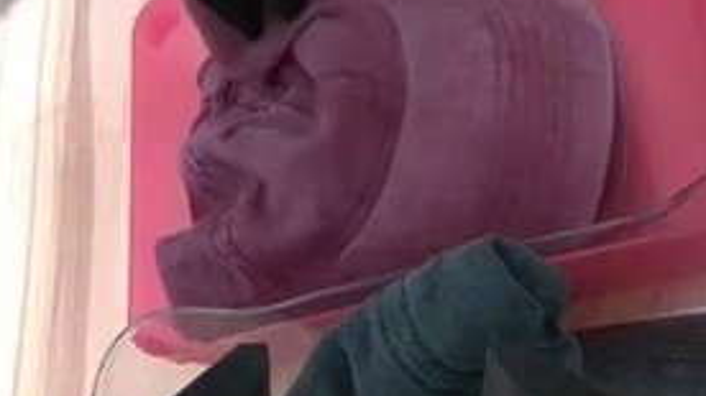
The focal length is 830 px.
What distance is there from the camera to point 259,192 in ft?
1.062

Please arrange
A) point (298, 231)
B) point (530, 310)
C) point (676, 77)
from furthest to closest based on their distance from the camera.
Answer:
point (676, 77), point (298, 231), point (530, 310)

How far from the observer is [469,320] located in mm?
241

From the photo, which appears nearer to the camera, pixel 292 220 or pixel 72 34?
pixel 292 220

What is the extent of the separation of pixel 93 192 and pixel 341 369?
28.0 centimetres

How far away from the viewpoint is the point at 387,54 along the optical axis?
1.035 ft

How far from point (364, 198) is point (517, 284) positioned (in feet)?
0.282

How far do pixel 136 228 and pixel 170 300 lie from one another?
4.4 cm

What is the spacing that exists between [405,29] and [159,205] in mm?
135

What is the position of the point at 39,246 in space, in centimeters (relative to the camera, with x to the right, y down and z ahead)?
(-19.0, 2.9, 48.9)

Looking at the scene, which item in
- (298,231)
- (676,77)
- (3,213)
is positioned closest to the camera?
(298,231)

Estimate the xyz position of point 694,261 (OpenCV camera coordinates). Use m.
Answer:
(0.126, 0.024, 0.312)

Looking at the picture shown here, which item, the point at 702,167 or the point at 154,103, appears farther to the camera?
the point at 154,103

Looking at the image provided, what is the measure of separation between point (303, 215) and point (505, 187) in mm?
76

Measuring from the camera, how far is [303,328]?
305 mm

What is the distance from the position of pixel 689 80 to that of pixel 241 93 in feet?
0.606

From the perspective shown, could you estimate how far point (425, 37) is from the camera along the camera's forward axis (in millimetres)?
319

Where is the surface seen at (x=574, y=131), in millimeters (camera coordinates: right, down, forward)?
(82, -24, 315)

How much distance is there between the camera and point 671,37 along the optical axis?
0.362m

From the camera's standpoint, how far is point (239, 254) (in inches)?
12.75

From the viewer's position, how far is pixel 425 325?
24.6 cm

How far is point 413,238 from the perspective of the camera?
30.7 cm

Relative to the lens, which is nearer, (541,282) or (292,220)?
(541,282)
